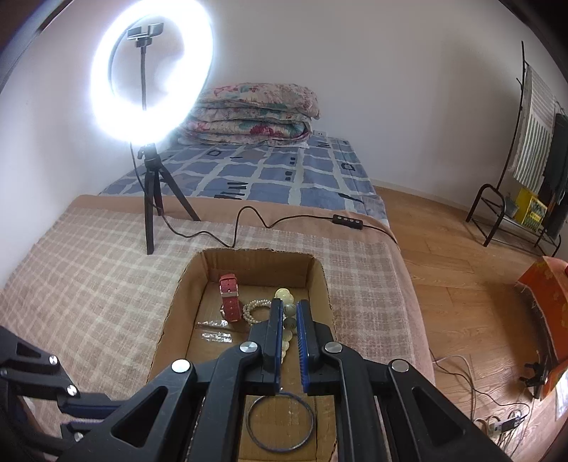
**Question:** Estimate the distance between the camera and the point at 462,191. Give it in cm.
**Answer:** The camera is separated from the point at 462,191 by 136.1 centimetres.

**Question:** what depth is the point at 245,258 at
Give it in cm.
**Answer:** The point at 245,258 is at a depth of 30.2 centimetres.

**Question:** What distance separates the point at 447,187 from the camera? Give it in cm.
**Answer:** The camera is separated from the point at 447,187 by 139.1 centimetres.

